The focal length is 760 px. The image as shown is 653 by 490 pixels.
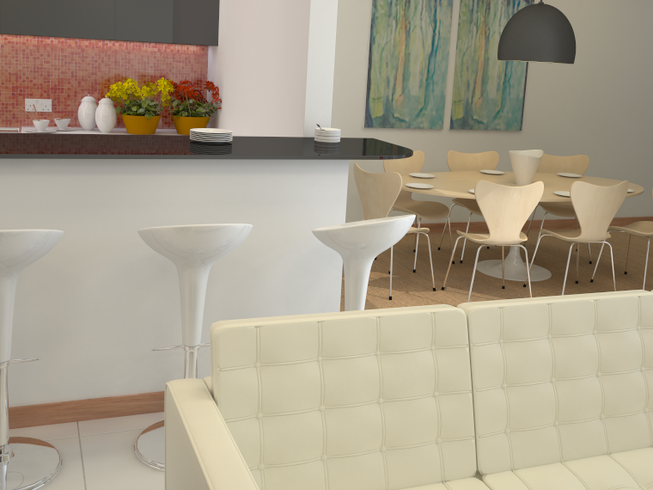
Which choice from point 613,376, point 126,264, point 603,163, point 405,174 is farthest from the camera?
point 603,163

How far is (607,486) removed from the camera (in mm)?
2348

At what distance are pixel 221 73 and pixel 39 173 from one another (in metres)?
2.99

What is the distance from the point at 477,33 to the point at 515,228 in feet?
8.83

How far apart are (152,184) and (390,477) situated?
1703 mm

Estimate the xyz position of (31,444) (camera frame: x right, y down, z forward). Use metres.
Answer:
(-1.20, 0.80, 3.16)

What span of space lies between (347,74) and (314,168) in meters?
3.45

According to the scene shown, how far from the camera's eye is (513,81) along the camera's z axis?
742 centimetres

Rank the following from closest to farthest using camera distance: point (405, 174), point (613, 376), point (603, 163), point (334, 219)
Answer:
point (613, 376)
point (334, 219)
point (405, 174)
point (603, 163)

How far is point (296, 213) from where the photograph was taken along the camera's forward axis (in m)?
3.59

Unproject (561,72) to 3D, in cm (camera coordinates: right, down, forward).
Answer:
(239, -175, 762)

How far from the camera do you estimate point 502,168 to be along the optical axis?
7.64 meters

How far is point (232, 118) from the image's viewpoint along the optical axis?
562 cm

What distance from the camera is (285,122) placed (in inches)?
175

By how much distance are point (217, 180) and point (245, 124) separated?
1.95 meters

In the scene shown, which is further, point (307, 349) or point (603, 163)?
point (603, 163)

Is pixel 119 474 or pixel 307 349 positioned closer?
pixel 307 349

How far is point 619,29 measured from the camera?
775 centimetres

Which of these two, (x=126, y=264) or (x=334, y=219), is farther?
(x=334, y=219)

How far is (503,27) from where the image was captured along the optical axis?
7.23 m

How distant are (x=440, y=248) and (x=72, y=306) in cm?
415

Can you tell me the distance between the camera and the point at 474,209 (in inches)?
255

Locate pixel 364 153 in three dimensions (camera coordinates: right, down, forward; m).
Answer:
(0.18, -0.44, 3.61)
